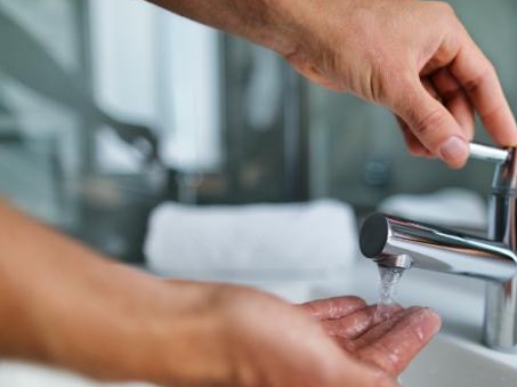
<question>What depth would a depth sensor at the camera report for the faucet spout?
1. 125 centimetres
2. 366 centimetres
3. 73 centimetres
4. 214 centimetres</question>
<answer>3. 73 centimetres</answer>
